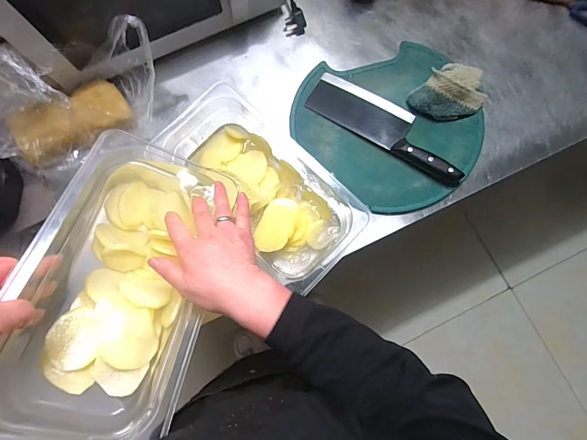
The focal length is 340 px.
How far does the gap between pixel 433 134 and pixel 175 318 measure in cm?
51.9

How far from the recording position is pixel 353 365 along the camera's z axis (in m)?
0.310

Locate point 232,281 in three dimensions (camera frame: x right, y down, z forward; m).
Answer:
(-0.059, 0.060, 0.325)

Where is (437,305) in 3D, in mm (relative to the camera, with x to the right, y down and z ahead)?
(563, 336, 1333)

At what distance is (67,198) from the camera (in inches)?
13.61

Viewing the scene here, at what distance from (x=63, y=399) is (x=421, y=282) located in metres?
1.201

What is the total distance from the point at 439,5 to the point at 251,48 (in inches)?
14.67

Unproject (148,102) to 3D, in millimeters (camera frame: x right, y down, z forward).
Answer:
(-243, -198, 563)

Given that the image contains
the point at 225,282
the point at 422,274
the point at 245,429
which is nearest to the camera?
the point at 245,429

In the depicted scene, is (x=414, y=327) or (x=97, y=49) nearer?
(x=97, y=49)

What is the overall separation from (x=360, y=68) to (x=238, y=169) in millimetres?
296

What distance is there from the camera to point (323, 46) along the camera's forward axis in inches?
25.33

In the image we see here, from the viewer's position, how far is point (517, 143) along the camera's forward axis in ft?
1.979

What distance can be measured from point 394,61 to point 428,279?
0.917 metres

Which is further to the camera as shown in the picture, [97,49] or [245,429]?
[97,49]

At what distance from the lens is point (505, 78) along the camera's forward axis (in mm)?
624

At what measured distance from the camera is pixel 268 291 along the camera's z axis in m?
0.324

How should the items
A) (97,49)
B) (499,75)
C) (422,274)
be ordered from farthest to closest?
(422,274)
(499,75)
(97,49)

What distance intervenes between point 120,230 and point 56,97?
9.65 inches

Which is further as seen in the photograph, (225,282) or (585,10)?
(585,10)

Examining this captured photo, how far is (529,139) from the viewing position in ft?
1.985

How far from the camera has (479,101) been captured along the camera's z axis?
1.938 feet

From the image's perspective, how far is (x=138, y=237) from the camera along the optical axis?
423 mm
